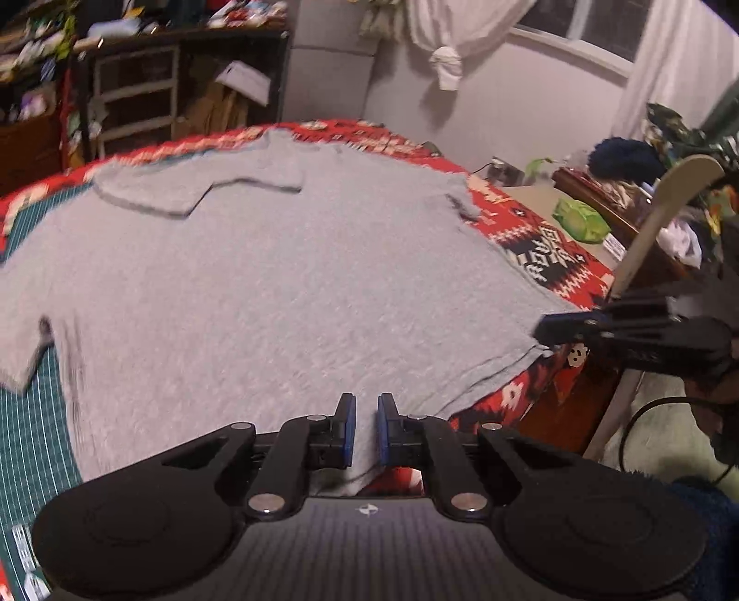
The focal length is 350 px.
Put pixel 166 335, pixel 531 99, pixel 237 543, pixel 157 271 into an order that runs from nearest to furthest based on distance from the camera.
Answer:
1. pixel 237 543
2. pixel 166 335
3. pixel 157 271
4. pixel 531 99

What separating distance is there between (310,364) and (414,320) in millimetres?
81

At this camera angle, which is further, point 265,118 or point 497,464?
point 265,118

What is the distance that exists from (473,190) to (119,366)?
0.471 m

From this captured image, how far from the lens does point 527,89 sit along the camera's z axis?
1088 mm

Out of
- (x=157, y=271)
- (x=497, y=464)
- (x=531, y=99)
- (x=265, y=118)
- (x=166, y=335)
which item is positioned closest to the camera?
(x=497, y=464)

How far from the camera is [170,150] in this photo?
398 millimetres

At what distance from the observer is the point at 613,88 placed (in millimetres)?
825

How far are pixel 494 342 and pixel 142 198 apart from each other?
1.150 feet

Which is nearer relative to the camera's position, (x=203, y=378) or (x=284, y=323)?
(x=203, y=378)

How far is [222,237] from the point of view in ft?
0.852

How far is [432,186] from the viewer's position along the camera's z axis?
0.416 metres

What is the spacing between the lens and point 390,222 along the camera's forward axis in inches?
12.83

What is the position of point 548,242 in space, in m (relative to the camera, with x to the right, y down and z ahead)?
(0.234, -0.105, 0.396)

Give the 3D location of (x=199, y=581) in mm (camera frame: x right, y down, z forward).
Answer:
(-26, 39, 36)

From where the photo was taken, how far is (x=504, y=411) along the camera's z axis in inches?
8.05

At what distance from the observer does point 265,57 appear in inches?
50.07

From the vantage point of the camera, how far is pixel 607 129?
0.930 m

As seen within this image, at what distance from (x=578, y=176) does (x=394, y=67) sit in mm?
1277

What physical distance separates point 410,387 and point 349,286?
89mm

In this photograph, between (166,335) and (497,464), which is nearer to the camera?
(497,464)

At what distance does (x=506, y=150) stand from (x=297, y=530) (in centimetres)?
160.9

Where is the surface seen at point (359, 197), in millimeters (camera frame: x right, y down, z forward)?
(-11, -135, 353)
